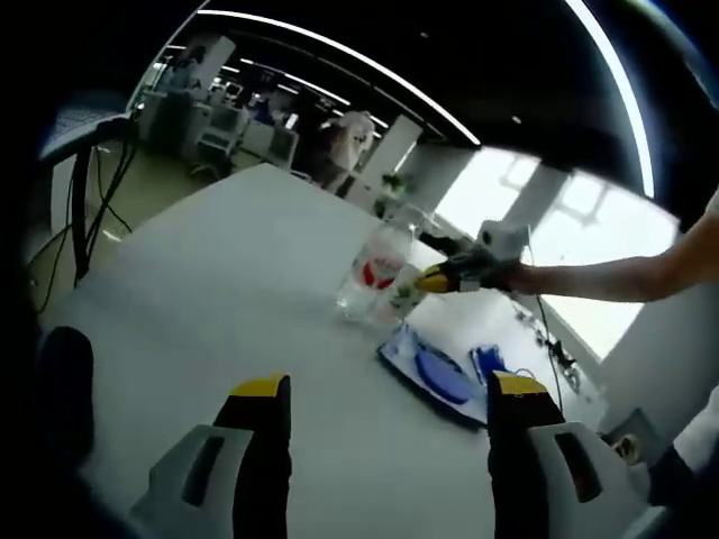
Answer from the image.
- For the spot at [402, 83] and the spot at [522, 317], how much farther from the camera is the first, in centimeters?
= 171.0
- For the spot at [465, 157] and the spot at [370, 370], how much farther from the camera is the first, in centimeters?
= 410.0
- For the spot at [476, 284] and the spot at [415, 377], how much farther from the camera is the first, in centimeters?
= 7.3
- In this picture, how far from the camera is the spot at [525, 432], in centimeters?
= 5.5
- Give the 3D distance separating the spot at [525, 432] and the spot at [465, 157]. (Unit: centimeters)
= 529.1
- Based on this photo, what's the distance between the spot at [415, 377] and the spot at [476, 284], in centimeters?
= 17.5
